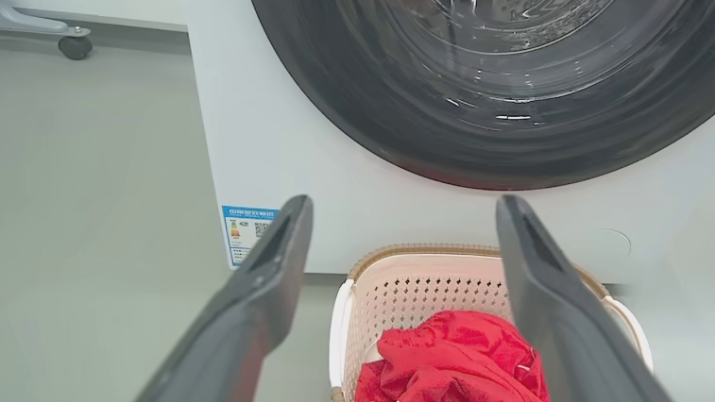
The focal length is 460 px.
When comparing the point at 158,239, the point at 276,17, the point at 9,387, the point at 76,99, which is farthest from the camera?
the point at 76,99

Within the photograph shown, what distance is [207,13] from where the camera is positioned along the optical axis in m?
0.438

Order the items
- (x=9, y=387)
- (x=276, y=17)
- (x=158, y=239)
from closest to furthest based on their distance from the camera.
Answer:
(x=276, y=17) < (x=9, y=387) < (x=158, y=239)

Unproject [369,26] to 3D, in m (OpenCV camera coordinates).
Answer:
(0.012, -0.160, 0.422)

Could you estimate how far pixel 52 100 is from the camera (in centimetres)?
103.1

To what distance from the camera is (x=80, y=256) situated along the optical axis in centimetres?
70.5

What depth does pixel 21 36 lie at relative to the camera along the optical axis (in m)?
1.262

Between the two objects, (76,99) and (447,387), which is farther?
(76,99)

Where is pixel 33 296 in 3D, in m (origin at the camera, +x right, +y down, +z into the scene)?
(-0.433, 0.129, 0.646)

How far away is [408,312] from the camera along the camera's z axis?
1.904 feet

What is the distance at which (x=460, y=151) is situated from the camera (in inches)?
18.85

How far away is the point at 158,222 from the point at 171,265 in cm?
10.2

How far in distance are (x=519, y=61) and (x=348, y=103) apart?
181 mm

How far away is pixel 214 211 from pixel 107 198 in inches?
7.13

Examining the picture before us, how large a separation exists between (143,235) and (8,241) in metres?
0.189

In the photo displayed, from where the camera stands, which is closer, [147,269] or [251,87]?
[251,87]

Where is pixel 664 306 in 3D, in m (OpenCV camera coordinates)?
(0.507, 0.175, 0.709)

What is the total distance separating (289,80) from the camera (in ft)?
1.545

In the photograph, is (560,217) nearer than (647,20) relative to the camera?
No

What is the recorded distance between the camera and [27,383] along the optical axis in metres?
0.553

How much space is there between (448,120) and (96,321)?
1.695 feet

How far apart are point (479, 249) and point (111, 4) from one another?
3.748 ft

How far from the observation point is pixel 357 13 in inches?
16.30
